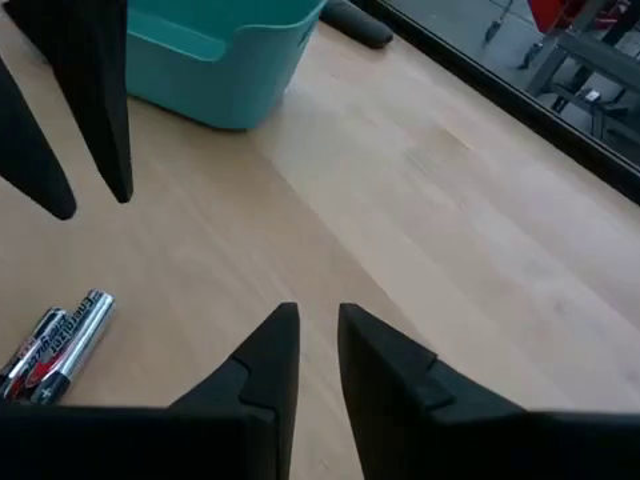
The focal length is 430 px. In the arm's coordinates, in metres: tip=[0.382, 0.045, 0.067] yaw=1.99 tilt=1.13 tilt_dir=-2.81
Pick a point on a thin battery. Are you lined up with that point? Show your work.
Thin battery: at (4, 386)
Spot straight below the gripper: (269, 432)
Offset right in the picture ≈ -0.096 m
Offset up in the picture ≈ 0.004 m
Picture right, in the arm's axes = (cos(yaw), sin(yaw)) = (cos(1.99), sin(1.99)) = (-0.407, 0.913)
Picture up, in the arm's axes = (-sin(yaw), cos(yaw)) = (-0.913, -0.407)
Move = offset right * picture right + offset up * picture up = -0.096 * (-0.407, 0.913) + 0.004 * (-0.913, -0.407) = (0.035, -0.089) m
Goal = tip + move = (0.382, 0.045) + (0.035, -0.089) = (0.417, -0.044) m
Distance to move = sqrt(0.035^2 + (-0.089)^2) = 0.096 m
Lined up (within 0.02 m)? 0.096 >= 0.02, so no
